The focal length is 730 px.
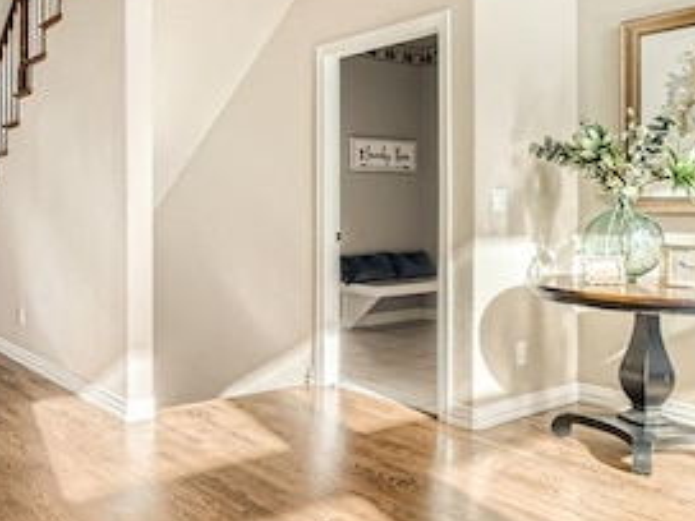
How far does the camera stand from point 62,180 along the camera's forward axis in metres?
4.18

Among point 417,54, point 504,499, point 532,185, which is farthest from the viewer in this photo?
point 417,54

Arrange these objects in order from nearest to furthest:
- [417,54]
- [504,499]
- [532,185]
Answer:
1. [504,499]
2. [532,185]
3. [417,54]

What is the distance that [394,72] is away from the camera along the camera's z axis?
7.97 metres

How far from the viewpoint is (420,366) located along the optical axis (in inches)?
219

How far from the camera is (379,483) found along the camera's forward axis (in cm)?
309

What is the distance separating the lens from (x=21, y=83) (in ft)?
15.4

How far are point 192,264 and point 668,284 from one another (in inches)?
104

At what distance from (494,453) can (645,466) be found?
573mm

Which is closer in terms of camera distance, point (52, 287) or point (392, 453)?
point (392, 453)

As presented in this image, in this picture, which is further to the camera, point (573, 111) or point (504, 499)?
point (573, 111)

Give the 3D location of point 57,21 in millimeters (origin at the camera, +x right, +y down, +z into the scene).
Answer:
(-1802, -1502, 4222)

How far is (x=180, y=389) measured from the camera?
5.00 meters

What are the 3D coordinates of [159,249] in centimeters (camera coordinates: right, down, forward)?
(-125, -8, 469)

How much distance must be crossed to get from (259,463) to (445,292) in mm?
1366

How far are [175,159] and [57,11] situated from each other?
1.20m

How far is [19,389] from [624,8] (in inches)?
157

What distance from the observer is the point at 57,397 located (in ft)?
13.1

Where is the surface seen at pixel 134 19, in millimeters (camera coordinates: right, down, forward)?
(-1094, -1250, 3564)

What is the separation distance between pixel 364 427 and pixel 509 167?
1.53 meters

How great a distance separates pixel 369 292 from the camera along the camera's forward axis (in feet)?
22.8

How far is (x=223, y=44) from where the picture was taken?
448 cm

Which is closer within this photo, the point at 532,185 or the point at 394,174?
the point at 532,185
